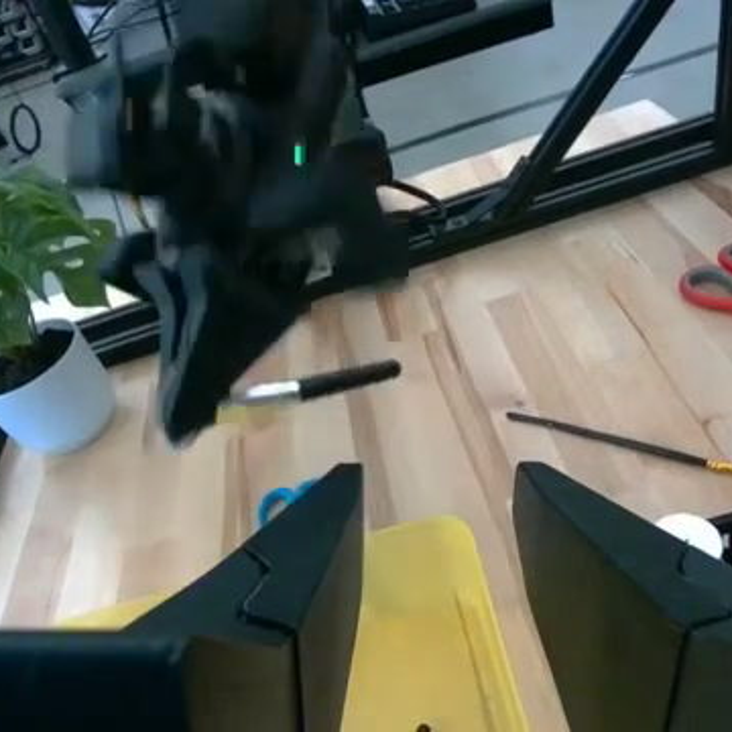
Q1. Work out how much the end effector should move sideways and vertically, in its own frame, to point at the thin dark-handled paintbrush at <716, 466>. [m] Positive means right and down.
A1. [+0.186, +0.128]

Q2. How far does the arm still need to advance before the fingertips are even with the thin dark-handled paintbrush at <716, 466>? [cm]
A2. 24.8

